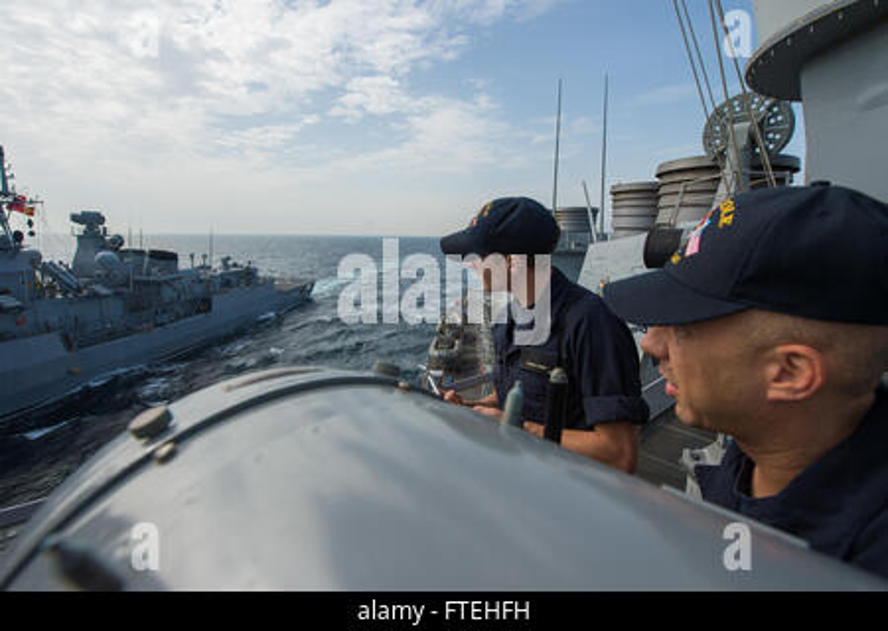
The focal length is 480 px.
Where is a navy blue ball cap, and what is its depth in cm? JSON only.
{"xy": [506, 229], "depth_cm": 108.1}
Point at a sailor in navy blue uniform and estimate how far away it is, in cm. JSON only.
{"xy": [563, 342], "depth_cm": 102.5}
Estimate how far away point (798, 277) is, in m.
0.552
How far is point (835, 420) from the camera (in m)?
0.577
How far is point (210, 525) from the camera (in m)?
0.451
